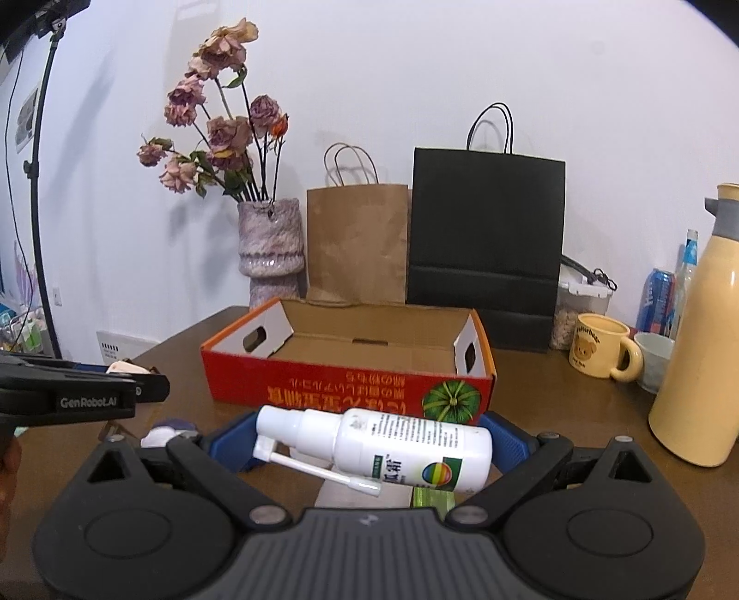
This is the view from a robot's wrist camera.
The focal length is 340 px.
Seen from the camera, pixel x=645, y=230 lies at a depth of 20.8 inches.
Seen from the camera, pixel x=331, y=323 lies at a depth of 23.3 inches.
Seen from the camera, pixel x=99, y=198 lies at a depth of 33.5 inches.
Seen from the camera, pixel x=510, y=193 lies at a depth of 19.4 inches.
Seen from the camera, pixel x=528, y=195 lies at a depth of 19.1 inches.
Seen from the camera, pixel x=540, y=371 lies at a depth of 19.4 inches.
